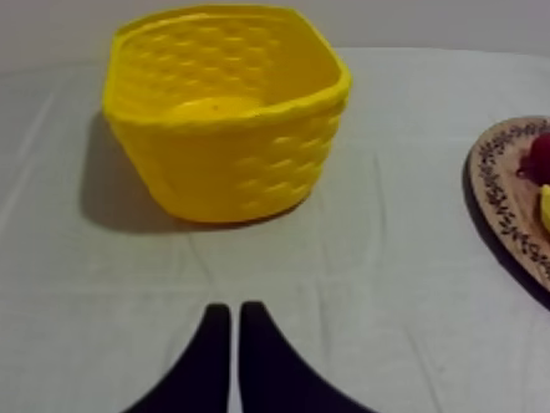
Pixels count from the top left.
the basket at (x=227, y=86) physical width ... 7 inches.
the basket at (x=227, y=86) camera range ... 21 inches.
